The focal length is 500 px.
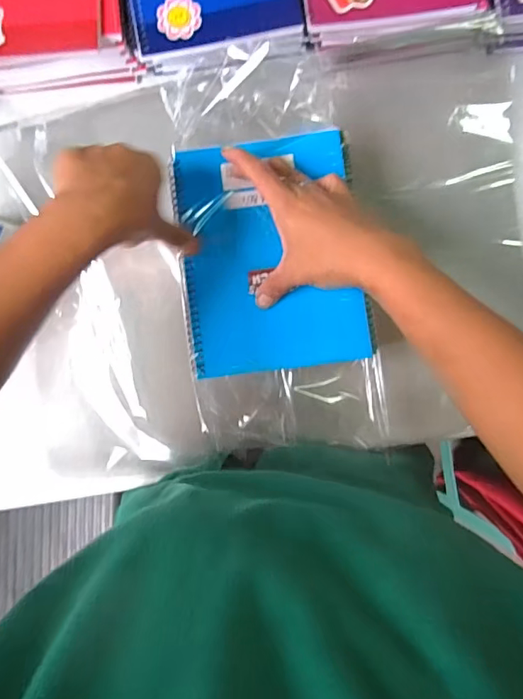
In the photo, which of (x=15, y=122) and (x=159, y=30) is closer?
(x=159, y=30)

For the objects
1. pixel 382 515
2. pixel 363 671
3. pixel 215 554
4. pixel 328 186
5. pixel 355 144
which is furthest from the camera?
pixel 355 144

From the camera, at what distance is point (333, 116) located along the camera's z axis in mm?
466

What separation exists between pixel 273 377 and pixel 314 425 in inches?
2.30

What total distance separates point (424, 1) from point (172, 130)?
255mm

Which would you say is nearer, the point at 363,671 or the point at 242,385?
the point at 363,671

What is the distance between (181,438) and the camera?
1.601ft

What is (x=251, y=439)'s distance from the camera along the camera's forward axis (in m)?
0.483

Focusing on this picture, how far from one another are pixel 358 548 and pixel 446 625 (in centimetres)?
5.0

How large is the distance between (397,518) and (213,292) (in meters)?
0.225

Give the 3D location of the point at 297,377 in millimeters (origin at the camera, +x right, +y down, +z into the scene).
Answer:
(34, 24, 481)

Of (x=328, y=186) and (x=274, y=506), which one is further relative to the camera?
(x=328, y=186)

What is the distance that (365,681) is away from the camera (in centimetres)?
20.4

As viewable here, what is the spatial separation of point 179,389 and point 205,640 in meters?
0.297

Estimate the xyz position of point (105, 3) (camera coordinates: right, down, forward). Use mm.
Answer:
(-141, -313, 417)

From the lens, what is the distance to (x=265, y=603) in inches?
8.87

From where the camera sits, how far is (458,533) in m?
0.287

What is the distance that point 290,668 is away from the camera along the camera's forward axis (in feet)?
0.673

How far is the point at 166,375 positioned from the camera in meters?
0.491

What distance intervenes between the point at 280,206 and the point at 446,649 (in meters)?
0.277

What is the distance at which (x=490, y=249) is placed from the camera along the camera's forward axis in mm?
488

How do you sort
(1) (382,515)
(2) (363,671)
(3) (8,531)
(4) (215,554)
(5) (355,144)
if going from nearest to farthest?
(2) (363,671) < (4) (215,554) < (1) (382,515) < (5) (355,144) < (3) (8,531)

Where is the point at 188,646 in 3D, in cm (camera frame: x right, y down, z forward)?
(-2.8, 11.2, 20.9)
